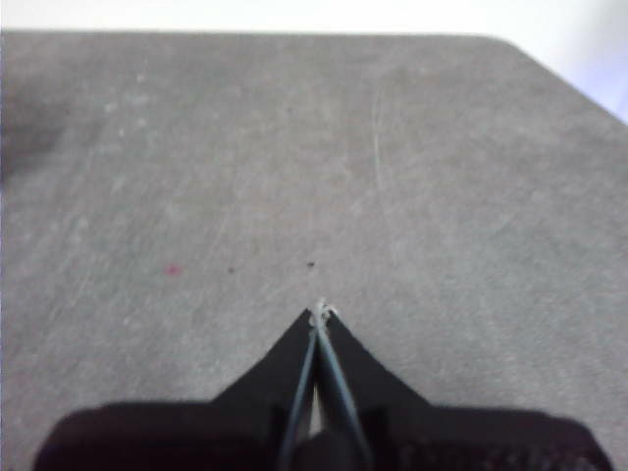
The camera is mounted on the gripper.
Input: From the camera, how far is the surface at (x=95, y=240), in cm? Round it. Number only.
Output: 30
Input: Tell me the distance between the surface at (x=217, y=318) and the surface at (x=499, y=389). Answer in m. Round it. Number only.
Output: 0.16
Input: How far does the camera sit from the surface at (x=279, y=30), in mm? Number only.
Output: 684
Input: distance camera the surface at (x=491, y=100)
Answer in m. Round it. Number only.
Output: 0.52
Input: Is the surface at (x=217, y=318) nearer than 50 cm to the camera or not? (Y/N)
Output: Y.
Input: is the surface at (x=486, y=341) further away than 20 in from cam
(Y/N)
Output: N.
